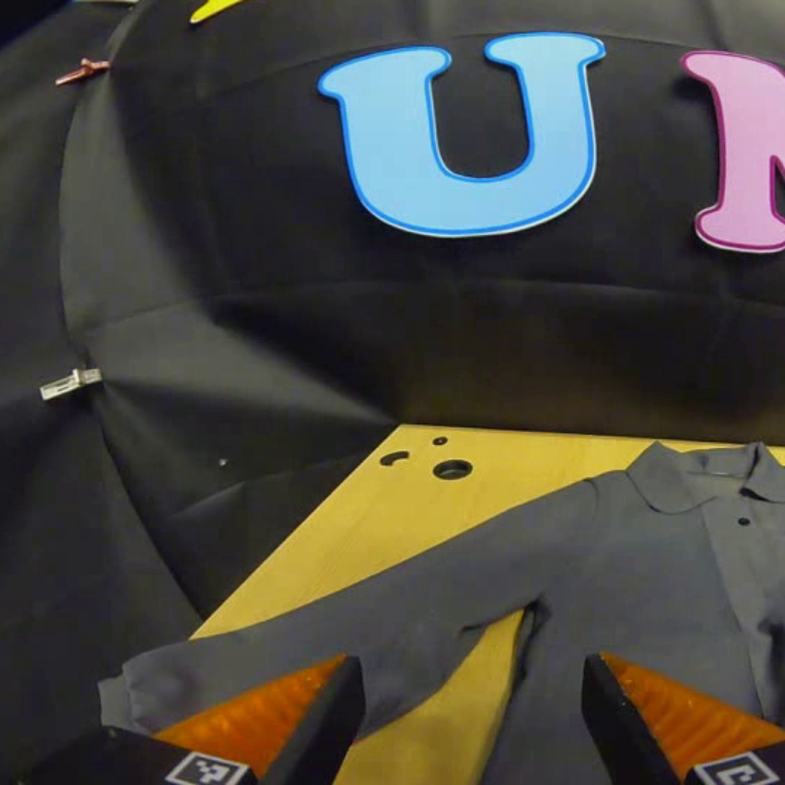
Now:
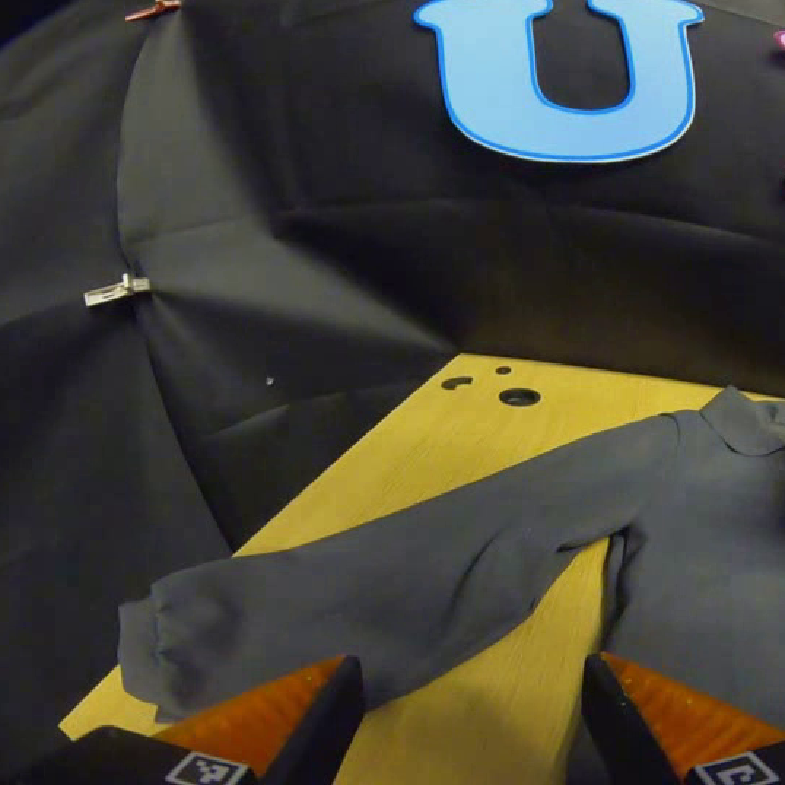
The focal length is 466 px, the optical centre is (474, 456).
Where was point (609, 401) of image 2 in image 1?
[538, 468]
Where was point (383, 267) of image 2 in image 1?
[315, 347]
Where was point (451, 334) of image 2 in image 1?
[388, 407]
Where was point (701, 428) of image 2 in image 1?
[624, 489]
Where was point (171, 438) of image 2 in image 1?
[136, 518]
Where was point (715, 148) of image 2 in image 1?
[621, 200]
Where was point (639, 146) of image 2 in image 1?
[542, 211]
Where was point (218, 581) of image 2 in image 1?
[177, 660]
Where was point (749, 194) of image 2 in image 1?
[658, 246]
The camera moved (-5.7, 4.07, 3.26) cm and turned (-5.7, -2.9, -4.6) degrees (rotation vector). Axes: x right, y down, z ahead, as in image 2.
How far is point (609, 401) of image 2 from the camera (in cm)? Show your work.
Same point in image 1: (538, 468)
Lens distortion: too large to triangulate
Estimated depth ≈ 57.1 cm
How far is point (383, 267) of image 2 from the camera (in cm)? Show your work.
Same point in image 1: (315, 347)
Lens distortion: too large to triangulate
Estimated depth ≈ 61.4 cm
